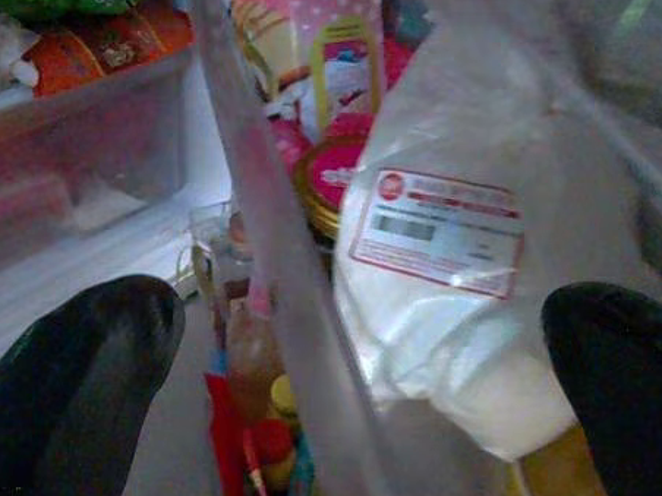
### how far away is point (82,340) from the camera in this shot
7.6 cm

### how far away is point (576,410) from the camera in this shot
9.7 cm

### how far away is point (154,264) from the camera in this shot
78.4 cm

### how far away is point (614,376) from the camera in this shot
8.6 cm

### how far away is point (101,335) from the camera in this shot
7.7 cm

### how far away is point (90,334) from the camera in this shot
7.7 cm

